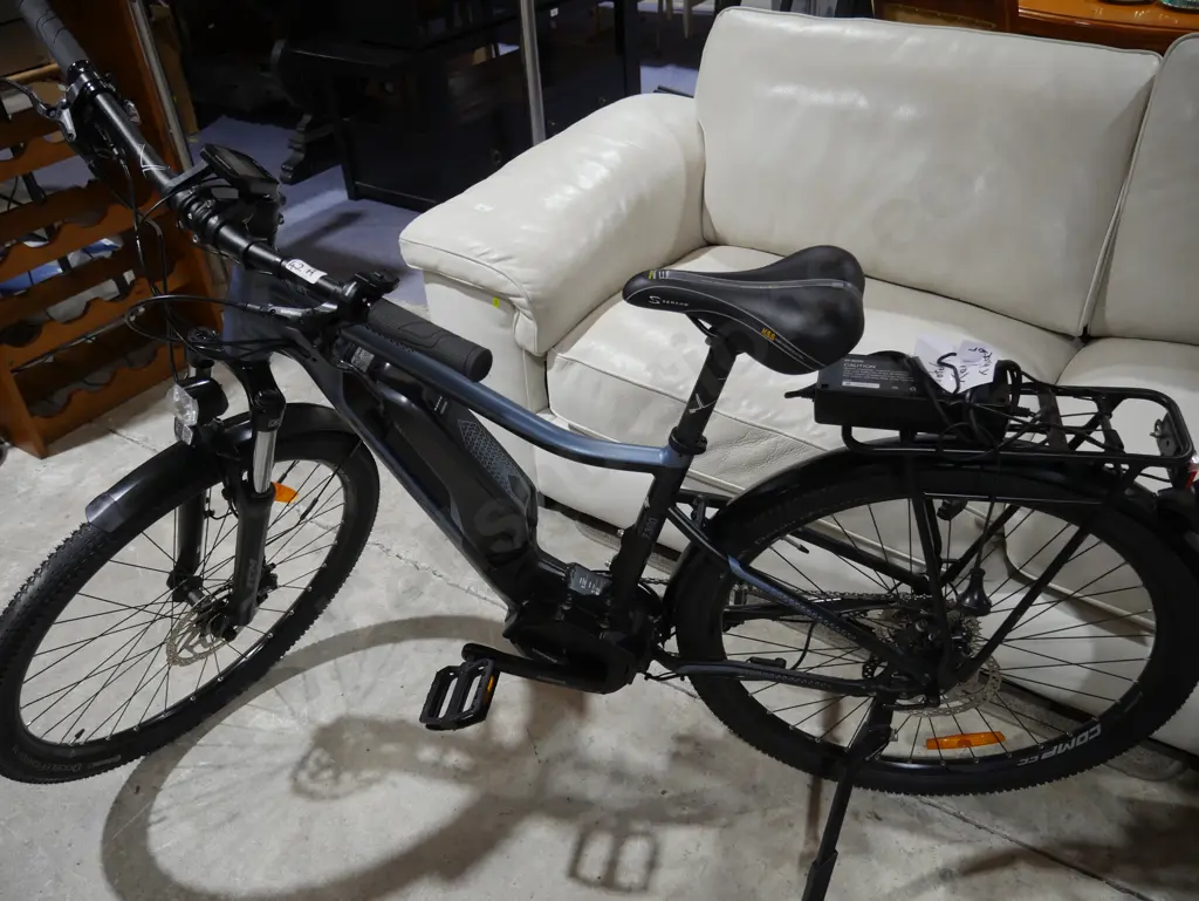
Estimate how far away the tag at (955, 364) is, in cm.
112.0
